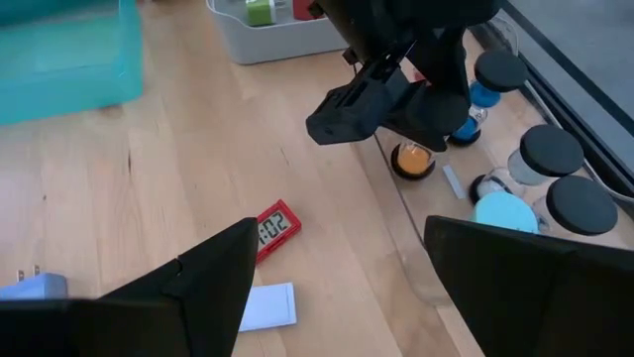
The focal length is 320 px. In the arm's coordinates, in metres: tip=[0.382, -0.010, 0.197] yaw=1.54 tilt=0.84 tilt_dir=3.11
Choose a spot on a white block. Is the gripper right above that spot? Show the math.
White block: pixel (264, 304)
Going straight down, the gripper lands at: (328, 302)
Gap right in the picture: about -0.056 m
Gap up in the picture: about -0.004 m
Picture right, in the arm's axes = (cos(yaw), sin(yaw)) = (cos(1.54), sin(1.54)) = (0.031, 1.000)
Picture up, in the arm's axes = (-sin(yaw), cos(yaw)) = (-1.000, 0.031)
Move = gap right * picture right + gap up * picture up = -0.056 * (0.031, 1.000) + (-0.004) * (-1.000, 0.031) = (0.002, -0.056) m
Target = tip + move = (0.382, -0.010) + (0.002, -0.056) = (0.384, -0.066) m
Length of the move = sqrt(0.002^2 + (-0.056)^2) = 0.056 m
Lined up (within 0.02 m)? 0.056 >= 0.02, so no
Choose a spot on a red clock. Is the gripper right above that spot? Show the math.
Red clock: pixel (272, 228)
Going straight down, the gripper lands at: (328, 302)
Gap right in the picture: about -0.053 m
Gap up in the picture: about 0.066 m
Picture right, in the arm's axes = (cos(yaw), sin(yaw)) = (cos(1.54), sin(1.54)) = (0.031, 1.000)
Picture up, in the arm's axes = (-sin(yaw), cos(yaw)) = (-1.000, 0.031)
Move = gap right * picture right + gap up * picture up = -0.053 * (0.031, 1.000) + 0.066 * (-1.000, 0.031) = (-0.068, -0.051) m
Target = tip + move = (0.382, -0.010) + (-0.068, -0.051) = (0.314, -0.061) m
Length of the move = sqrt((-0.068)^2 + (-0.051)^2) = 0.085 m
Lined up (within 0.02 m)? 0.085 >= 0.02, so no
